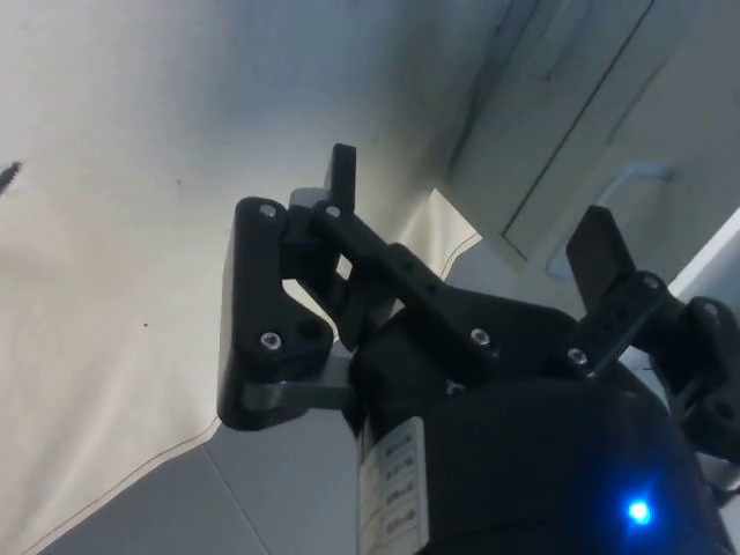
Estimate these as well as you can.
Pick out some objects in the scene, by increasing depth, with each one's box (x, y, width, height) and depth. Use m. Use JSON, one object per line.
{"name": "beige cloth", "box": [0, 0, 509, 555], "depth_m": 0.410}
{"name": "white cabinet", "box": [503, 0, 198, 258], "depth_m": 0.453}
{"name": "white cabinet", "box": [445, 0, 241, 258], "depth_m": 0.510}

